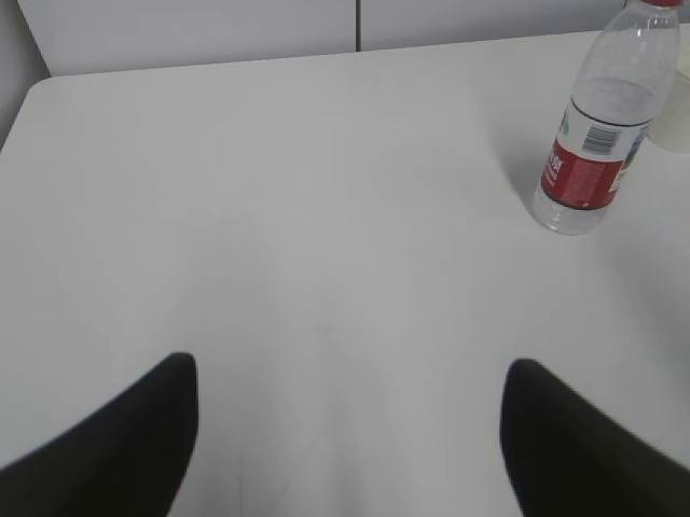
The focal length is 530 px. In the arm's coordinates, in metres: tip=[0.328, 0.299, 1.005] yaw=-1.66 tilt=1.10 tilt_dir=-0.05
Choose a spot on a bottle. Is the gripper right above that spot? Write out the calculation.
Bottle: pixel (623, 81)
Where the gripper would land: below the picture
Offset right in the picture ≈ 0.179 m
Offset up in the picture ≈ 0.270 m
Picture right, in the arm's axes = (cos(yaw), sin(yaw)) = (cos(-1.66), sin(-1.66)) = (-0.089, -0.996)
Picture up, in the arm's axes = (-sin(yaw), cos(yaw)) = (0.996, -0.089)
Move = offset right × picture right + offset up × picture up = 0.179 × (-0.089, -0.996) + 0.270 × (0.996, -0.089) = (0.253, -0.202) m
Target = tip + move = (0.328, 0.299) + (0.253, -0.202) = (0.581, 0.097) m
Length of the move = √(0.253² + (-0.202)²) = 0.324 m
Lined up (within 0.02 m)? 0.324 ≥ 0.02, so no
